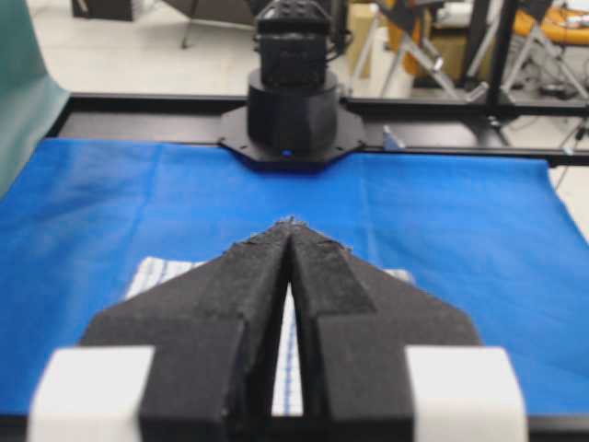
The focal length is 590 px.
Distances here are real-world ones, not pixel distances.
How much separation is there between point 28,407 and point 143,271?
52 mm

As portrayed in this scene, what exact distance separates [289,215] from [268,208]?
0.03 metres

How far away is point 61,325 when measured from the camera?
101 millimetres

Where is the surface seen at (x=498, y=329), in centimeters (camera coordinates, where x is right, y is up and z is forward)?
(3.8, -2.0, 10.5)

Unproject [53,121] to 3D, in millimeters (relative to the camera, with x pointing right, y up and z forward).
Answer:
(-333, 139, 844)

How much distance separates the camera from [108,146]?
2.604ft

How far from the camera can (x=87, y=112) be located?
2.996 ft

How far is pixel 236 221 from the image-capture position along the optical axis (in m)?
0.67

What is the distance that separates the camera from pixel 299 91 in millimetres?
745

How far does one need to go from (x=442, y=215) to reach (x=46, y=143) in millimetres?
531

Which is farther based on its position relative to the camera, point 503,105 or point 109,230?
point 503,105

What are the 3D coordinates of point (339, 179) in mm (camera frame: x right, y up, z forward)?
(70, 49, 750)

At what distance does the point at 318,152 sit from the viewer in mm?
775

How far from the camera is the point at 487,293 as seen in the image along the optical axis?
10.9 cm

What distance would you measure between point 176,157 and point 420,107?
417mm

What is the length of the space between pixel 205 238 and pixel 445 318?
1.903 feet

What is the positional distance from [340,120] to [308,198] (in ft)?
0.65

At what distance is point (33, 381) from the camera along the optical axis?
93 mm

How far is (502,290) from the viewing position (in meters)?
0.11

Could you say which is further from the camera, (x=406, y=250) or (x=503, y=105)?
(x=503, y=105)
